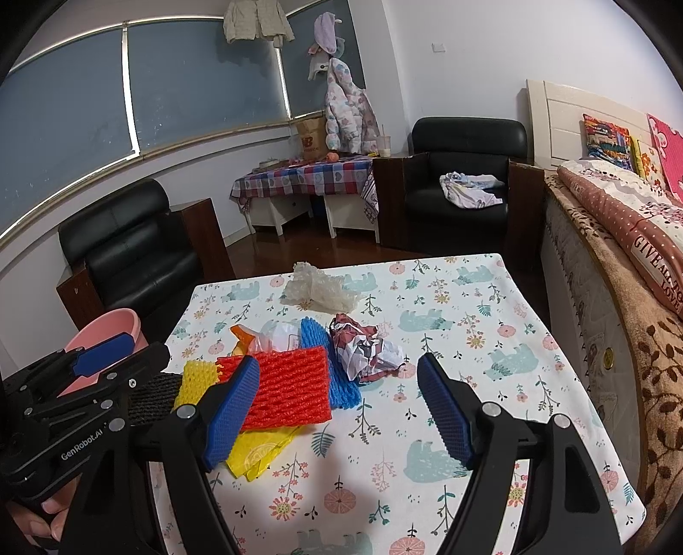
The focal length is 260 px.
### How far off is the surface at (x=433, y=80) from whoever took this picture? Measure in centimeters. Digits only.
144.9

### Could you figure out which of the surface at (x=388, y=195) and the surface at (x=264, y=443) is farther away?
surface at (x=388, y=195)

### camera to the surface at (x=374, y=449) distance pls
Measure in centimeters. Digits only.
17.4

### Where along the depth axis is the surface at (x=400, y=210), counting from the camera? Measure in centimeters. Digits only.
138.8

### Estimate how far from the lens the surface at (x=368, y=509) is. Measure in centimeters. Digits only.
12.9

